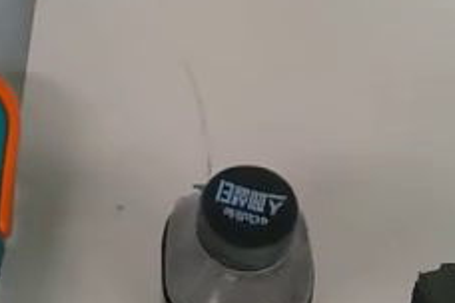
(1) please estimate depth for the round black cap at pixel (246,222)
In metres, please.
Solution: 0.30 m.
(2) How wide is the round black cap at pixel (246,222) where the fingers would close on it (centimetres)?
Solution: 4 cm.
